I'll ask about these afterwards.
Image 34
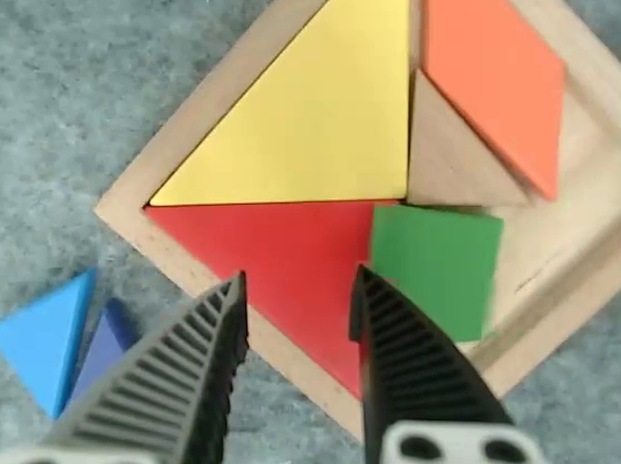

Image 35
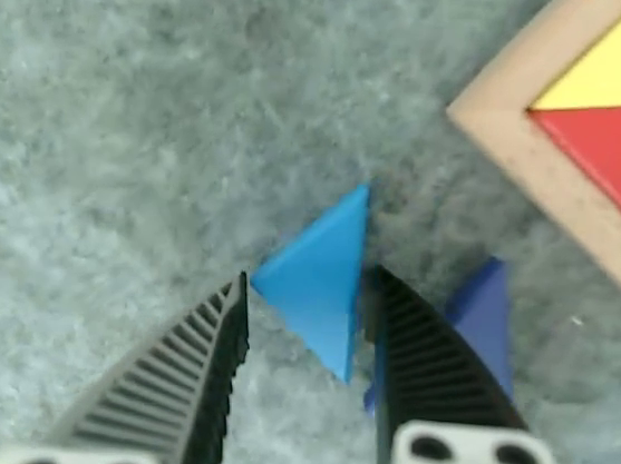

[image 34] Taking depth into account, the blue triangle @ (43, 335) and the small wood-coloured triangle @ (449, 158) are 12.2 cm apart.
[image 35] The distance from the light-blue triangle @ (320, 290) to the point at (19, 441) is 9.9 cm.
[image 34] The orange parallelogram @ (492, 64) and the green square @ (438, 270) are 5.5 cm apart.
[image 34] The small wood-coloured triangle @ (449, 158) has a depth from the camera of 13.2 cm.
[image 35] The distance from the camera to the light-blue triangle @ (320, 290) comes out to 11.4 cm.
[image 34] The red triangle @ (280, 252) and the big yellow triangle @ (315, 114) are 3.8 cm apart.
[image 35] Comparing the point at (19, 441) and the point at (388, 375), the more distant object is the point at (19, 441).
